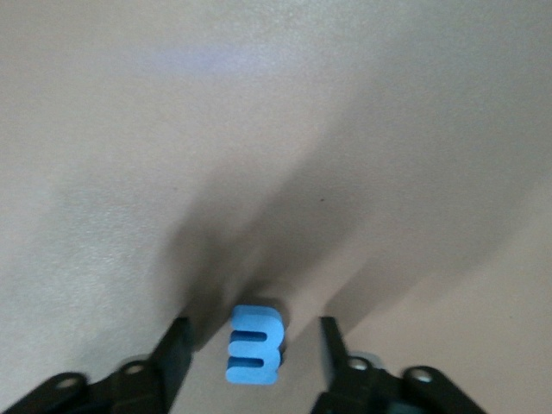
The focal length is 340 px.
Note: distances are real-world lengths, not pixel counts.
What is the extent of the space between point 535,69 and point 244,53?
118 millimetres

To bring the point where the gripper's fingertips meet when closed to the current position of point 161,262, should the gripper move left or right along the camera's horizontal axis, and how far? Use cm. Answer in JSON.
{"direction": "left", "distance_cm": 4.0}

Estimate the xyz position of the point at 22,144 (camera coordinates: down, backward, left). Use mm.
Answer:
(-25, -129, 100)

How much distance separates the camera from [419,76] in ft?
0.437

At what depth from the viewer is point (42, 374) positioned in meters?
0.156

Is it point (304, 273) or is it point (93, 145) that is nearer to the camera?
point (93, 145)

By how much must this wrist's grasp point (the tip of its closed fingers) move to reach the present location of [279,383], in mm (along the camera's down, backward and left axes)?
(28, -2, -12)

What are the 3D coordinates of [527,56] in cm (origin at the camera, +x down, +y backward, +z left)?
(-6.2, -13.4, -10.1)

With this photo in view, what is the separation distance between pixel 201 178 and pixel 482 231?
12.9cm

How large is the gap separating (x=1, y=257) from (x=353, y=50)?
16.8cm

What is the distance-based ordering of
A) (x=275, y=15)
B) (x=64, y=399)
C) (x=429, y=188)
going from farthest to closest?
(x=429, y=188) > (x=275, y=15) > (x=64, y=399)

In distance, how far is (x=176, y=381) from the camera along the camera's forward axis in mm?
132

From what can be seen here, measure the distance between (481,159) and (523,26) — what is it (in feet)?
0.174

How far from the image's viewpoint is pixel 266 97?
5.16 inches

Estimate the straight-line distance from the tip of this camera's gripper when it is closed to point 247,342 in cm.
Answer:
1.4

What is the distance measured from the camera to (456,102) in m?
0.137

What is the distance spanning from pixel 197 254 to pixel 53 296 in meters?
0.067

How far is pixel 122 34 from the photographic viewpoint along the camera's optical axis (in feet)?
0.400

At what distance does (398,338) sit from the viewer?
16.4 cm

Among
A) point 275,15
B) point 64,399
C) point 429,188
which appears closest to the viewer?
point 64,399

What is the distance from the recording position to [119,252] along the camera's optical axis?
0.143 metres

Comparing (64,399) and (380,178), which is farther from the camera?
(380,178)

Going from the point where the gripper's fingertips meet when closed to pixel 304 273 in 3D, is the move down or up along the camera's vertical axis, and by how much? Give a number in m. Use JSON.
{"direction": "up", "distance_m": 0.030}

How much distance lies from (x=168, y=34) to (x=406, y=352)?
17.8 centimetres

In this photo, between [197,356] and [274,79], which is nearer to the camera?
[274,79]

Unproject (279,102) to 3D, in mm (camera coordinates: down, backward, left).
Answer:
(-42, -132, -1)

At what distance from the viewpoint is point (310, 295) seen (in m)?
0.155
